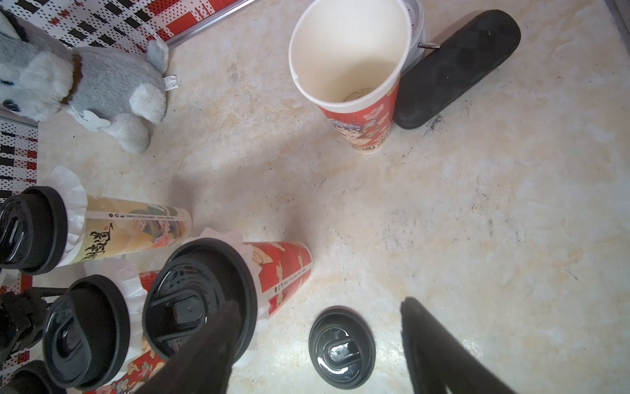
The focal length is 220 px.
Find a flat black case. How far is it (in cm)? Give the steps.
Position in the image: (457, 68)
Opposite edges: (436, 48), (468, 89)
Size in the image = √((468 - 436)² + (89 - 48)²) = 52 px
True size ≈ 6.1 cm
Distance = focal length × true size / size in the image = 220 × 6.1 / 52 = 25.8 cm
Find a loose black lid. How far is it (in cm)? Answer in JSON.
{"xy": [341, 347], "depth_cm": 28.3}
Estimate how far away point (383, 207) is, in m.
0.303
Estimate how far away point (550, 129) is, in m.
0.258
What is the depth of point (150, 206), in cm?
33.9
